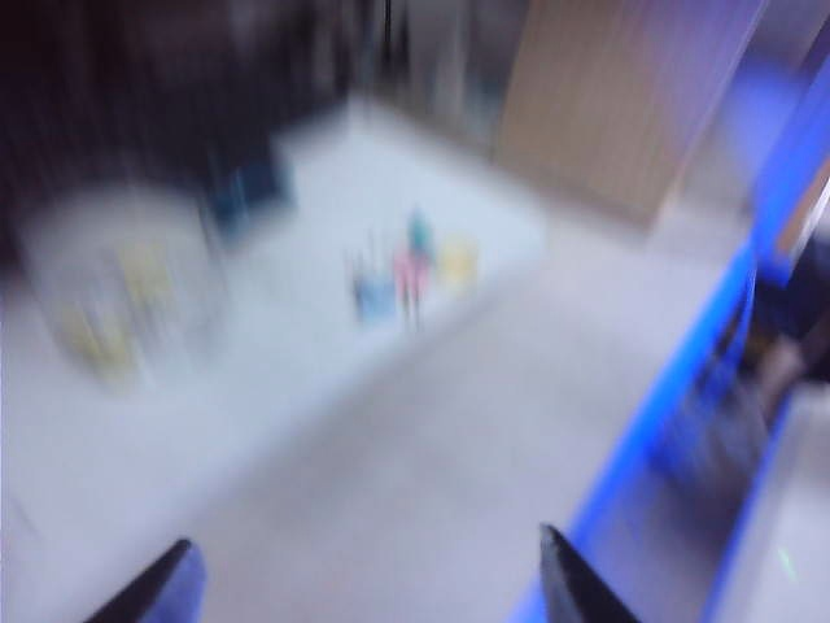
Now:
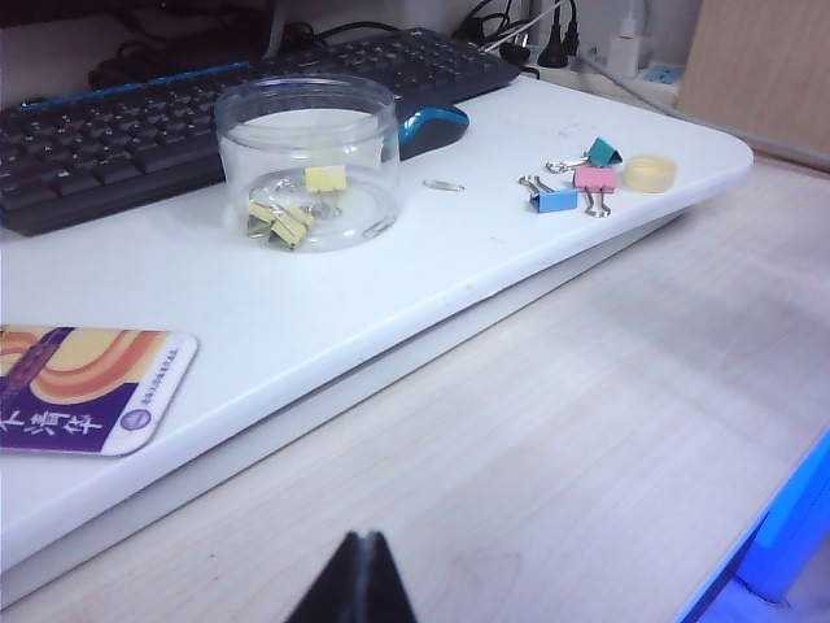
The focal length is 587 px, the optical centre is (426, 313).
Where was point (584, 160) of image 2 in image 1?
[405, 248]
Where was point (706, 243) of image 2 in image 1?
[508, 311]
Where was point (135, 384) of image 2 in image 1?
out of view
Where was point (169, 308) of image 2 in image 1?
out of view
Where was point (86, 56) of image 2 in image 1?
out of view
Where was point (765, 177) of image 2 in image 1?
[562, 233]
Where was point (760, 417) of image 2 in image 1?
[534, 495]
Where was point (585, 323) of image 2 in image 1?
[404, 407]
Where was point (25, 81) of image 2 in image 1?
out of view
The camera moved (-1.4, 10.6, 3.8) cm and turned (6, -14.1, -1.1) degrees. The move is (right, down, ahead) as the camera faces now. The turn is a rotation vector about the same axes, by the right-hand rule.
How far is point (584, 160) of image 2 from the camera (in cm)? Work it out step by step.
In image 1: (405, 248)
Lens distortion: small
Without the rotation = (405, 248) rotated by (-6, 14.1, 1.1) degrees = (552, 310)
Shift in y = 310 − 160 = 150 px
Pixels from centre = 310 − 313 = -3 px
Depth = (focal length × move down − pixels from centre × move ahead) ÷ shift = (587 × 10.6 − (-3) × 3.8) ÷ 150 = (6222.2 − (-11.4)) ÷ 150 = 6233.6 ÷ 150 = 41.6 cm
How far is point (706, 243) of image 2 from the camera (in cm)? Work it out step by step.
In image 1: (508, 311)
Lens distortion: small
Without the rotation = (508, 311) rotated by (-6, 14.1, 1.1) degrees = (664, 378)
Shift in y = 378 − 243 = 135 px
Pixels from centre = 378 − 313 = 65 px
Depth = (focal length × move down − pixels from centre × move ahead) ÷ shift = (587 × 10.6 − 65 × 3.8) ÷ 135 = (6222.2 − 247) ÷ 135 = 5975.2 ÷ 135 = 44.3 cm
